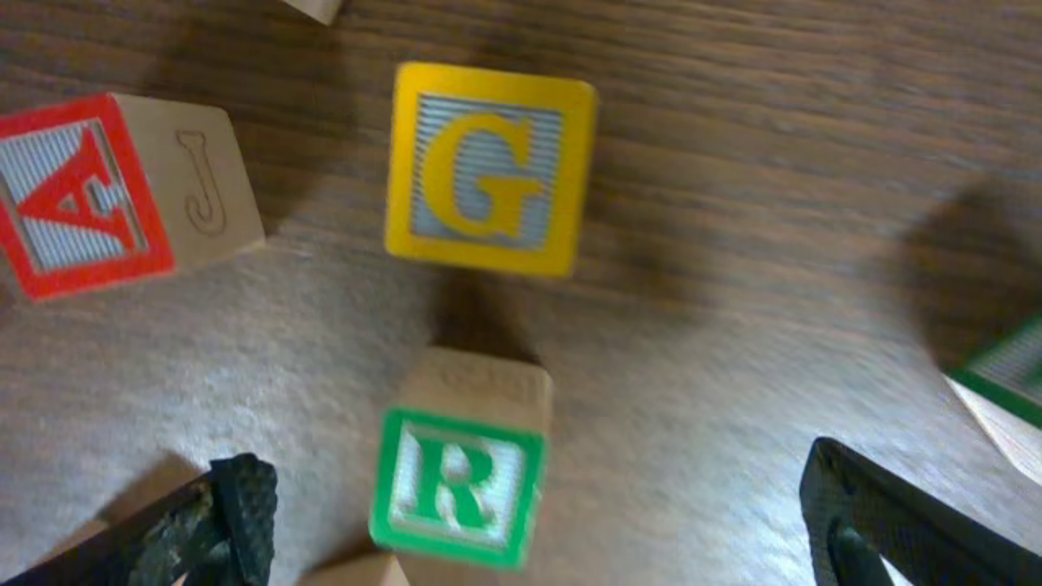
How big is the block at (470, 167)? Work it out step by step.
Real span ≈ 3.3 cm
Opposite edges: (391, 158), (587, 181)
Apparent span = sqrt((587 - 391)^2 + (181 - 158)^2) = 197 px
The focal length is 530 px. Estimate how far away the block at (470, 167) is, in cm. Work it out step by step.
Distance = focal length * real span / apparent span = 530 * 3.3 / 197 = 8.9 cm
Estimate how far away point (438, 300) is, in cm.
12.5
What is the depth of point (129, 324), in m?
0.132
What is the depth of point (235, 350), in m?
0.131
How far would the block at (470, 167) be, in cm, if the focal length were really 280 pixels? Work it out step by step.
Distance = focal length * real span / apparent span = 280 * 3.3 / 197 = 4.7 cm
